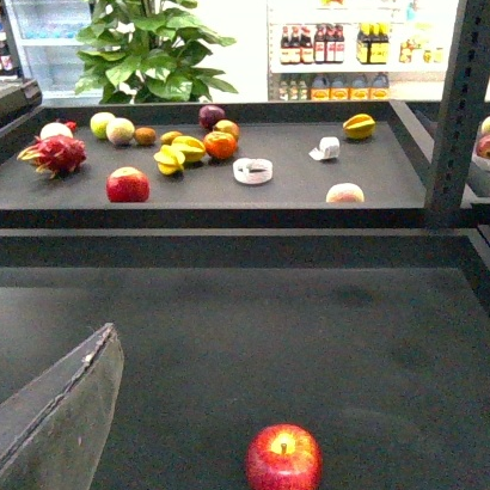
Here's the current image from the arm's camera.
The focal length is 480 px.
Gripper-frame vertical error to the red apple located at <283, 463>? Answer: The TCP, moving up or down in the gripper frame to center on the red apple located at <283, 463>, needs to go 358 millimetres down.
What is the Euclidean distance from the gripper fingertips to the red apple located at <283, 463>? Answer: The red apple located at <283, 463> lies roughly 414 millimetres from the fingertips.
